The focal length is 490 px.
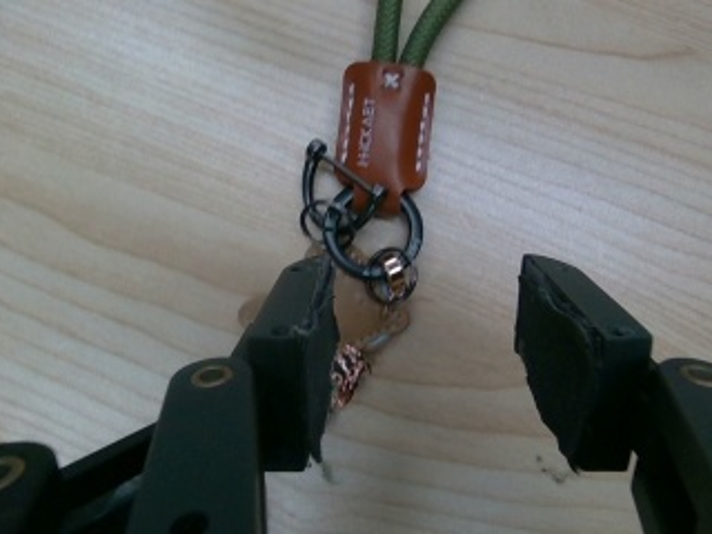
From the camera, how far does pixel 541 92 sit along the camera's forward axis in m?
0.138

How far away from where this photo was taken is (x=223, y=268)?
0.469 ft

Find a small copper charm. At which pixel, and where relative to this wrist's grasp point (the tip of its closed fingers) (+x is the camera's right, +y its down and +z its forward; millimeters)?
(345, 368), offset (-19, 22, 26)

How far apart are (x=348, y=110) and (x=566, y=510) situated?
0.438 feet

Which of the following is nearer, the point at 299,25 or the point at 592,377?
the point at 592,377

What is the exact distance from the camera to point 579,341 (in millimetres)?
73

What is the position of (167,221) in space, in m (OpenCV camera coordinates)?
(-0.054, -0.013, 0.143)

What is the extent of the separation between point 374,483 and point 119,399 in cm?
7.9

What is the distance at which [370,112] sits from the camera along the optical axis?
127 mm

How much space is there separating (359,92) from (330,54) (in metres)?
0.021

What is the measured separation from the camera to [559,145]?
5.43 inches

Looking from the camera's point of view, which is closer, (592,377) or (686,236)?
(592,377)

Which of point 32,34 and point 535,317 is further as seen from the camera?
point 32,34

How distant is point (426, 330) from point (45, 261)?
0.367 ft

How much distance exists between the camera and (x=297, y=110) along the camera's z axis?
0.461 feet

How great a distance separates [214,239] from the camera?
0.468ft

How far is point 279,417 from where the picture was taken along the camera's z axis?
0.075 m

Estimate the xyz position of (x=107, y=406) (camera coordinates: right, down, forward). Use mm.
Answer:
(-72, 41, 146)
